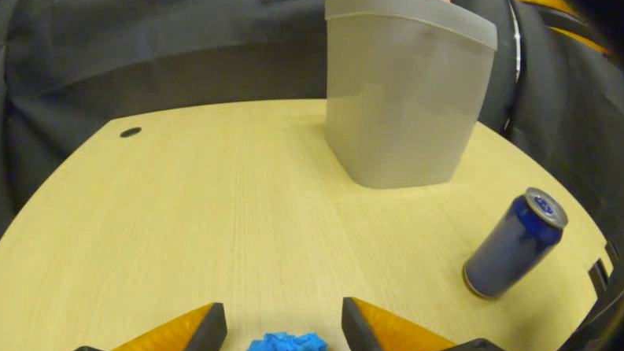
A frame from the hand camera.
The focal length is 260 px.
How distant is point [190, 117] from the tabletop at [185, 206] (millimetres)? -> 396
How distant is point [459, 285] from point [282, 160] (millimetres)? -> 321
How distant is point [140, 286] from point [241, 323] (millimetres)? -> 112
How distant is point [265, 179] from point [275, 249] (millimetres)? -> 140
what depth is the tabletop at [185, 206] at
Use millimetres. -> 289
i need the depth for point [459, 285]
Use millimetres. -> 214
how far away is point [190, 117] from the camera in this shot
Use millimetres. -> 583
